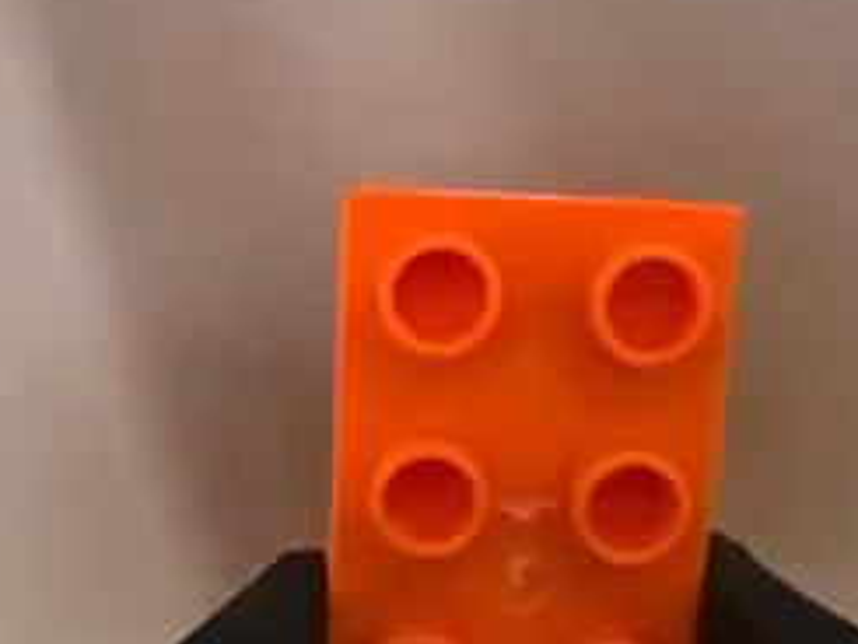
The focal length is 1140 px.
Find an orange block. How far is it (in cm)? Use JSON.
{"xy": [534, 362], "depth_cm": 9.4}
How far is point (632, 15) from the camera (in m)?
0.110
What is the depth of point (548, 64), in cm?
11.1
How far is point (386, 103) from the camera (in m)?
0.112
